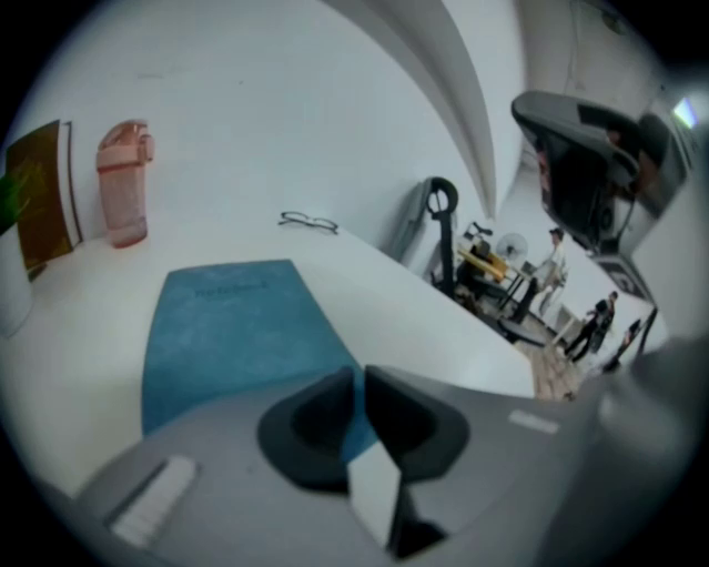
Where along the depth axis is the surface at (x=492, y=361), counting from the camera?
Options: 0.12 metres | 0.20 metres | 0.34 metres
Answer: 0.20 metres
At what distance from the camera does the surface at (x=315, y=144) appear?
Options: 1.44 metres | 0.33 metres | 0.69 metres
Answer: 0.33 metres
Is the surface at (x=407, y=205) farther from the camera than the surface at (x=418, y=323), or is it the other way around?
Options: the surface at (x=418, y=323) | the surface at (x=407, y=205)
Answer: the surface at (x=407, y=205)
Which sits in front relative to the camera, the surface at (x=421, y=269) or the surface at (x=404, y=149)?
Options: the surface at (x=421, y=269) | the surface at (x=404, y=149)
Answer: the surface at (x=404, y=149)
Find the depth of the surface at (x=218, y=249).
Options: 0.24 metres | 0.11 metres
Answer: 0.24 metres
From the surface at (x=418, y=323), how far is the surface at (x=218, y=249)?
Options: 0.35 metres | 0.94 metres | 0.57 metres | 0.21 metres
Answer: 0.35 metres
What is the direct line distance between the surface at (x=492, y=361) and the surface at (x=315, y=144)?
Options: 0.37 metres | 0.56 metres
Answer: 0.56 metres
